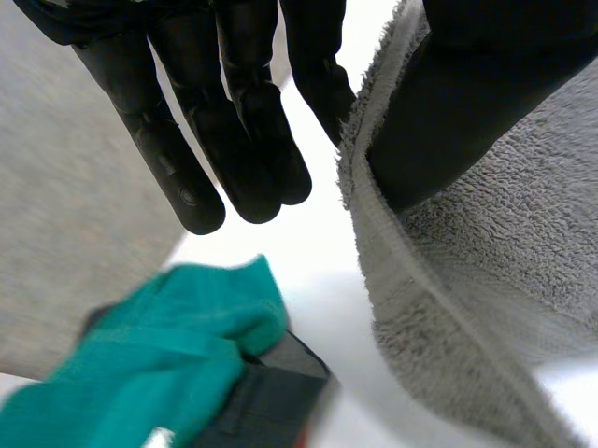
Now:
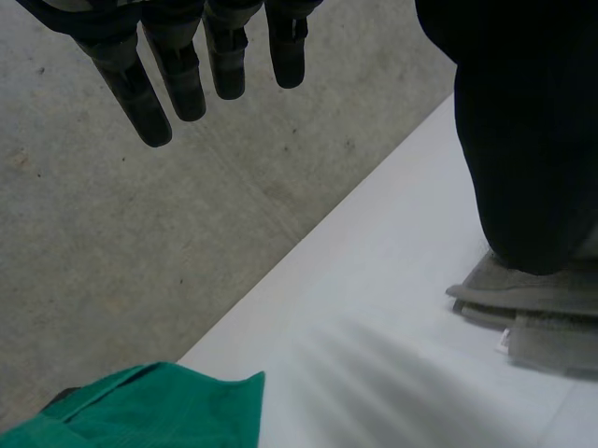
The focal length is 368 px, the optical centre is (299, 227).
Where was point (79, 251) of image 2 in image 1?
[32, 184]
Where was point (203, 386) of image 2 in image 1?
[218, 275]
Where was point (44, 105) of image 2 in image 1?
out of view
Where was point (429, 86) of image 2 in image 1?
out of view
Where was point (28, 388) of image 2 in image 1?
[28, 320]
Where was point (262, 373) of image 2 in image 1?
[262, 254]
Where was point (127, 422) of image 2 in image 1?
[183, 310]
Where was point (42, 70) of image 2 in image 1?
out of view
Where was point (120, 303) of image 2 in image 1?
[91, 226]
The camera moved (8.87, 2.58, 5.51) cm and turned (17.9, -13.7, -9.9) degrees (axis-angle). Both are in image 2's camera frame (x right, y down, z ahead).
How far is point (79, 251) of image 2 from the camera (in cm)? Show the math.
Match in image 1: (32, 184)
Lens distortion: small
Without the rotation = (32, 184) rotated by (-17.9, 13.7, 9.9) degrees = (149, 265)
Disparity in x = 149 - 79 = 70 px
Pixels from centre = 149 - 299 = -150 px
Depth = (focal length * move right - pixels from centre * move ahead) / disparity = (368 * 8.87 - (-150) * 5.51) / 70 = (3264.16 - (-826.5)) / 70 = 4090.66 / 70 = 58.4 cm
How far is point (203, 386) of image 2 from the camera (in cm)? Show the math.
Match in image 1: (218, 275)
Lens distortion: small
Without the rotation = (218, 275) rotated by (-17.9, 13.7, 9.9) degrees = (286, 389)
Disparity in x = 286 - 203 = 83 px
Pixels from centre = 286 - 299 = -13 px
Depth = (focal length * move right - pixels from centre * move ahead) / disparity = (368 * 8.87 - (-13) * 5.51) / 83 = (3264.16 - (-71.63)) / 83 = 3335.79 / 83 = 40.2 cm
